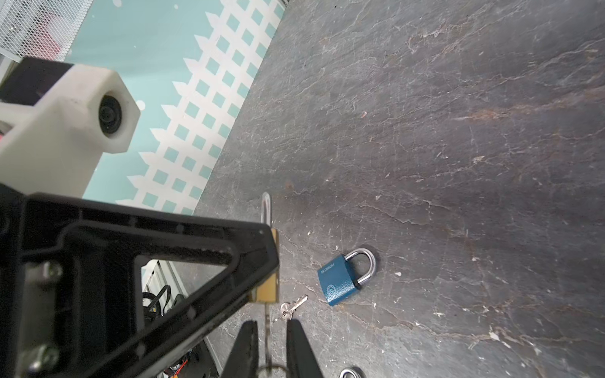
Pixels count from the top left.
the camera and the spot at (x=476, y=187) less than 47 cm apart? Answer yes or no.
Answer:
Yes
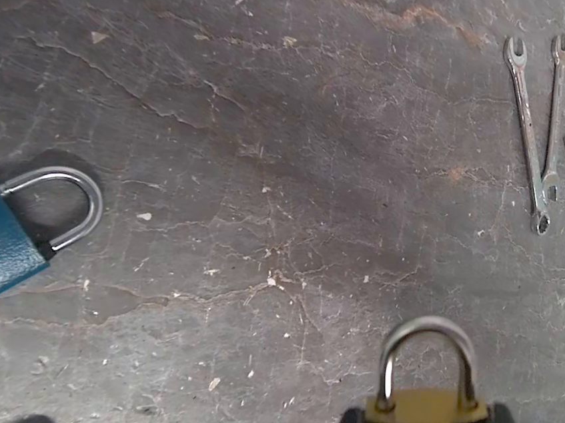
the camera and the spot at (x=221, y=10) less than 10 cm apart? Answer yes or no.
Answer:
No
